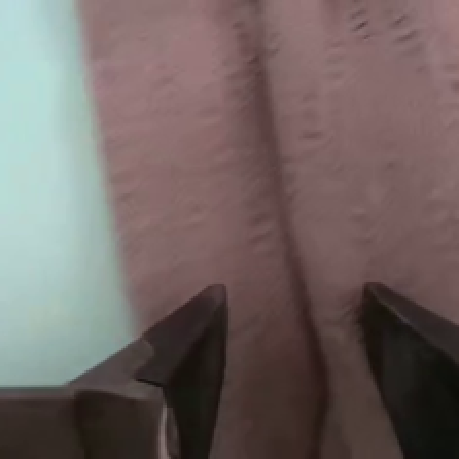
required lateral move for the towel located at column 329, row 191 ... Right
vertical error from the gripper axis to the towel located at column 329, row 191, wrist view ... Up: 2.6 centimetres
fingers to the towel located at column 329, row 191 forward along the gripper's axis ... 1.8 centimetres
